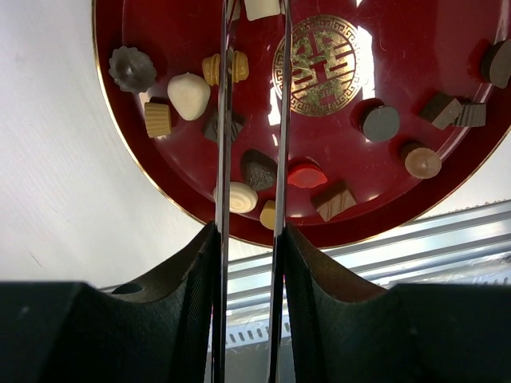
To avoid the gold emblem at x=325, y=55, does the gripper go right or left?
Left.

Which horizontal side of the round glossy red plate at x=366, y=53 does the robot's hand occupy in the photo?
Left.

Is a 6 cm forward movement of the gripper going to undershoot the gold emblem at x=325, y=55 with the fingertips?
Yes.

